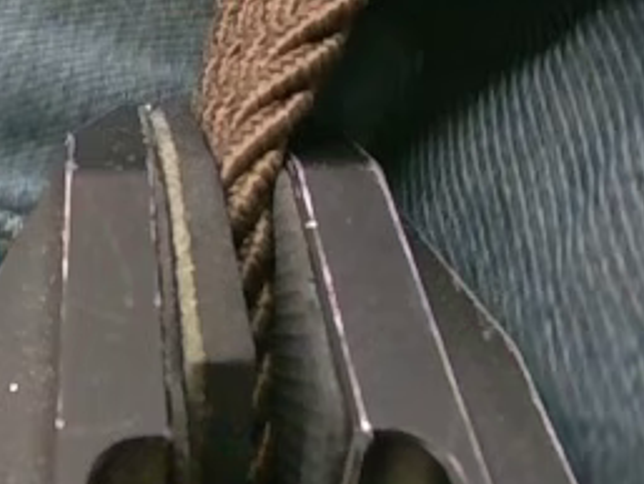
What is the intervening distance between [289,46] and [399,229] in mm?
18

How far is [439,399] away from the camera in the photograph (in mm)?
65

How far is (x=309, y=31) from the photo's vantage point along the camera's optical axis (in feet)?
0.269

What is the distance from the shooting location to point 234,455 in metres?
0.068

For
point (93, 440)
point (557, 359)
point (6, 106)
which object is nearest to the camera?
point (93, 440)

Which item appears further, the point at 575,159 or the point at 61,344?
the point at 575,159

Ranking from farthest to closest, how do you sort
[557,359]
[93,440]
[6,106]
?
[6,106]
[557,359]
[93,440]

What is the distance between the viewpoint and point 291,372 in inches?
2.84

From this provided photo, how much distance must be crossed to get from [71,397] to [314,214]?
0.079ft

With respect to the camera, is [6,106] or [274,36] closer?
[274,36]

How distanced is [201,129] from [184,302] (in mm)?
23

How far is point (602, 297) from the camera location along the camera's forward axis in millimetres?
79

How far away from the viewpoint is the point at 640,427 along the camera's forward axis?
76 mm

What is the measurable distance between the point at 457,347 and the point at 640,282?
17 mm

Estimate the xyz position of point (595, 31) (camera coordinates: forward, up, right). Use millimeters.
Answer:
(88, 18, 23)

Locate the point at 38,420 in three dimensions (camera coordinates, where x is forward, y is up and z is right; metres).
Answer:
(0.060, -0.011, -0.017)

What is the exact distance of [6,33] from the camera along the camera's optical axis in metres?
0.106

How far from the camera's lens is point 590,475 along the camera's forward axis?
0.254 ft

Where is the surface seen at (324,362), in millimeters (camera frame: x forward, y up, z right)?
(67, -8, 0)

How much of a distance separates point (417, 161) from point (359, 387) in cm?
3.7

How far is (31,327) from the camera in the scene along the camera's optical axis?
6.4 cm
